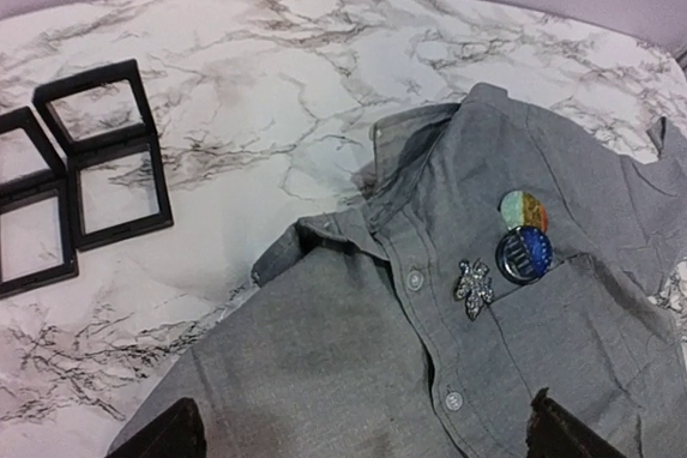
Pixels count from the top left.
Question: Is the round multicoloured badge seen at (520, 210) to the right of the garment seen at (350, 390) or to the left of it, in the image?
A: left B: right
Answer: B

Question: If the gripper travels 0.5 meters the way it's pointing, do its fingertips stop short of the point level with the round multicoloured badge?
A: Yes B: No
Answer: B

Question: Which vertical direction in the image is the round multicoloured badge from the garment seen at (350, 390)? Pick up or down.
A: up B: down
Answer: A

